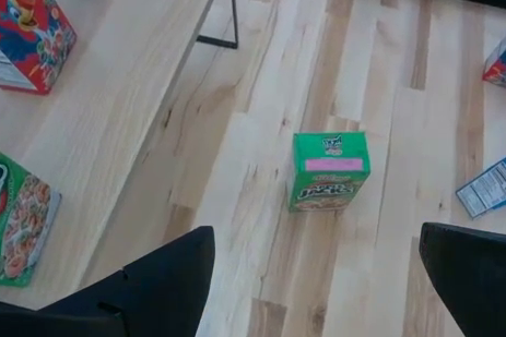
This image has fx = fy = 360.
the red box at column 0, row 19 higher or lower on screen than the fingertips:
higher
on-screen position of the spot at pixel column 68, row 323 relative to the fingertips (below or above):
below
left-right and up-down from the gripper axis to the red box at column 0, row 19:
left 0.21 meters / up 0.08 meters
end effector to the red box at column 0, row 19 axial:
0.18 meters
